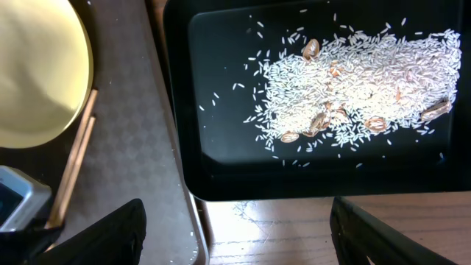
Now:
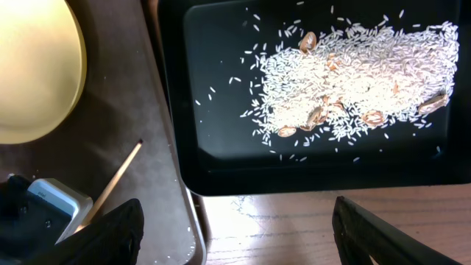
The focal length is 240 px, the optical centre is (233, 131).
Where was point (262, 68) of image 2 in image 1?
[265, 75]
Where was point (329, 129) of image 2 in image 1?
[332, 135]
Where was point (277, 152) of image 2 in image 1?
[279, 158]
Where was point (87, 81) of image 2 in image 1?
[92, 86]
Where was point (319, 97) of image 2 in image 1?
[322, 103]
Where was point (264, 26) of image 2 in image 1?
[268, 33]
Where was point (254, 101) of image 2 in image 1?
[257, 107]
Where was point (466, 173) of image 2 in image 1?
[470, 180]
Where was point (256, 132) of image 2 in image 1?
[259, 137]
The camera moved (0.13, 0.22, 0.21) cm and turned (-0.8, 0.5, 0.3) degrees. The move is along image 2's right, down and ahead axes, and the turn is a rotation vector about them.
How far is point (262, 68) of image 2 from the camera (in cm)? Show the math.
In image 1: (265, 75)
Lens distortion: small
Without the rotation = (265, 75) rotated by (0.8, -0.5, -0.3) degrees = (263, 71)
Shift in y = 71 - 68 = 3 px, too small to triangulate
Depth by eye ≈ 23.1 cm
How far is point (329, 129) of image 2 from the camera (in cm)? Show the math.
In image 1: (332, 135)
Lens distortion: small
Without the rotation = (332, 135) rotated by (0.8, -0.5, -0.3) degrees = (330, 131)
Shift in y = 131 - 129 = 2 px, too small to triangulate
Depth by eye ≈ 23.8 cm
